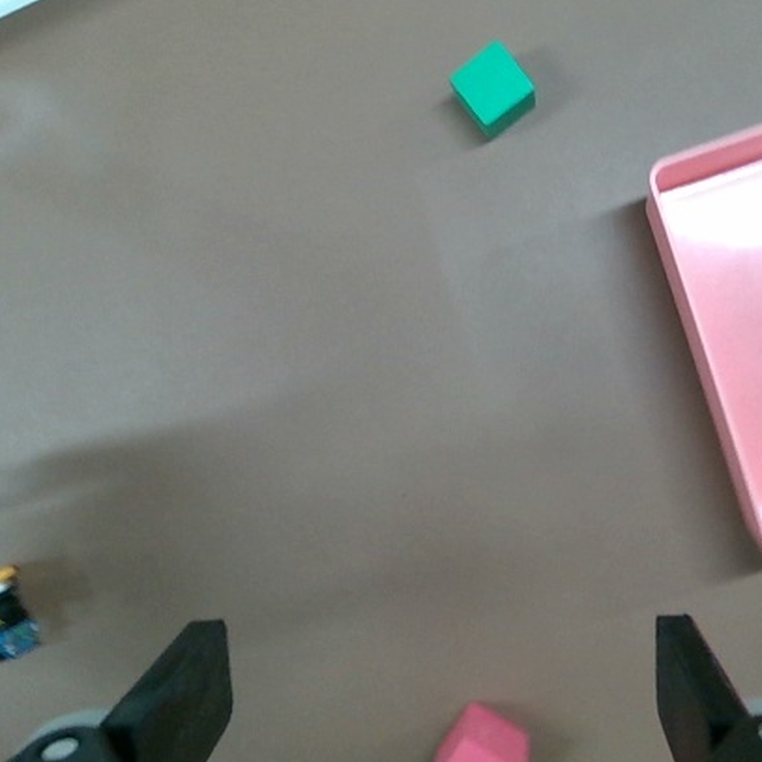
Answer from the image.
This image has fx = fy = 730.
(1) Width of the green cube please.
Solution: 5cm.
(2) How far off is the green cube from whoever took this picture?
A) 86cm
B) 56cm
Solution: B)
